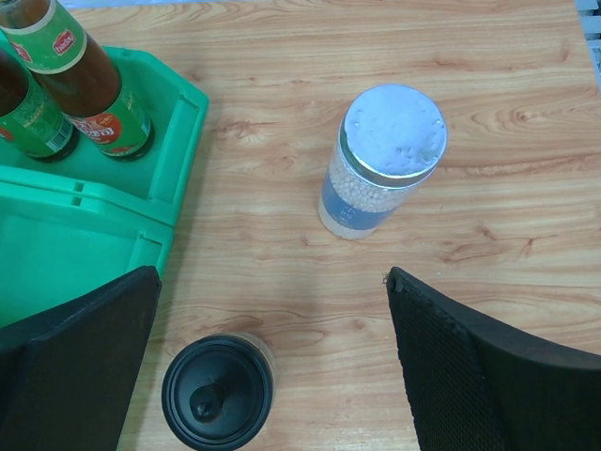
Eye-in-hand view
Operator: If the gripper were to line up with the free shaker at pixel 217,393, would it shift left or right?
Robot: Left.
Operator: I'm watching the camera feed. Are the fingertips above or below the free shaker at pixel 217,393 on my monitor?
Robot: Above.
